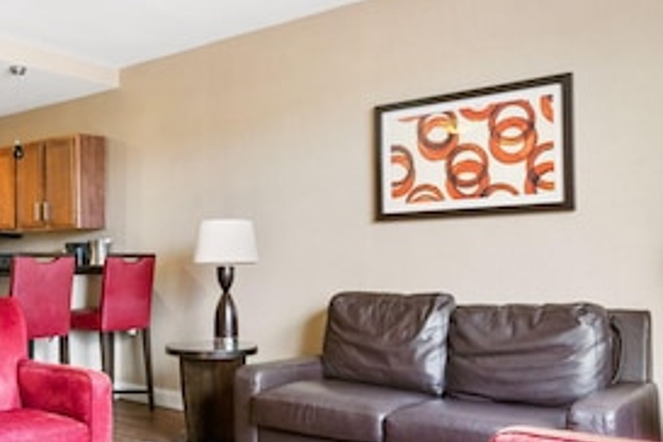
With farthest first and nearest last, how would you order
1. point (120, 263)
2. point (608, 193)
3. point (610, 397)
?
point (120, 263)
point (608, 193)
point (610, 397)

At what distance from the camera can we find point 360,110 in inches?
167

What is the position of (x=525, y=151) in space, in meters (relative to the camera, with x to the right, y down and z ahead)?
(0.91, -0.33, 3.73)

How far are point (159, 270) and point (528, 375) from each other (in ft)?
9.24

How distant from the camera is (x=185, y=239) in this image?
500cm

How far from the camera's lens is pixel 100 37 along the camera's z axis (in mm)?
4658

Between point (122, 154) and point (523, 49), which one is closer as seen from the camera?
point (523, 49)

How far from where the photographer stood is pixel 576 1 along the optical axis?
3.66m

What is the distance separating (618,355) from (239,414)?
1.70 m

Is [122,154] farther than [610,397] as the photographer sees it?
Yes

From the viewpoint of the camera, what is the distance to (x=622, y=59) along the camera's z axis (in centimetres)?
354

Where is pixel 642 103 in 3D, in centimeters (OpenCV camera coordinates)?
(134, -51, 349)

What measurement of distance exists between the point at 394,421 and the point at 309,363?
31.6 inches

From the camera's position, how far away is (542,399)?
316 centimetres

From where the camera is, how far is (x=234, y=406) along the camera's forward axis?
3.57 meters

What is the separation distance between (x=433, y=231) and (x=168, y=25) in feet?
6.84

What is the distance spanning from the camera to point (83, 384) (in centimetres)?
273

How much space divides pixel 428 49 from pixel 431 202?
817 millimetres

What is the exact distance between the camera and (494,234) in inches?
150

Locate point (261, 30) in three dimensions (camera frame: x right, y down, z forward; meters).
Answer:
(-0.47, -1.20, 4.66)

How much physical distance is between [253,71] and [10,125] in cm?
280

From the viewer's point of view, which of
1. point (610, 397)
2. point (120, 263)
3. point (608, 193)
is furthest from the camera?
point (120, 263)
